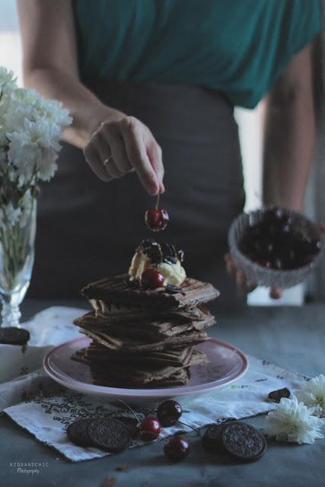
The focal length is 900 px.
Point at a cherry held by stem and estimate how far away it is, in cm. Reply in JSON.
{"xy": [157, 218], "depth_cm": 104.5}
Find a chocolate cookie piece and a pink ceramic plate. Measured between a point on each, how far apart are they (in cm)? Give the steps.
Chocolate cookie piece: at (243, 441), depth ≈ 82.2 cm
Pink ceramic plate: at (197, 385), depth ≈ 92.2 cm
Gap across the image ≈ 5.2 cm
Depth gap = 92.2 - 82.2 = 10.0 cm
Distance = √(gap across the image² + depth gap²) = √(5.2² + 10.0²) = 11.3 cm
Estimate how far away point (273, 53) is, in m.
1.553
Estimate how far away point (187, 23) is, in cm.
147.1
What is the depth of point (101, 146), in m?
1.080
